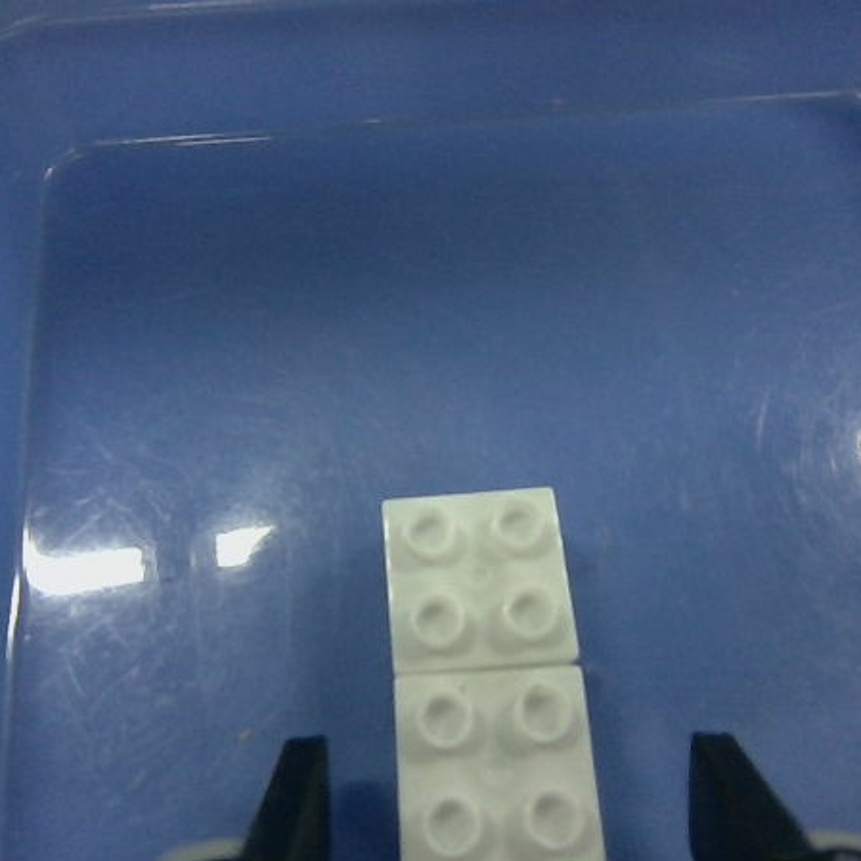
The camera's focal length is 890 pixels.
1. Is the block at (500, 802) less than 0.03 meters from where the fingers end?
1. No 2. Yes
2. Yes
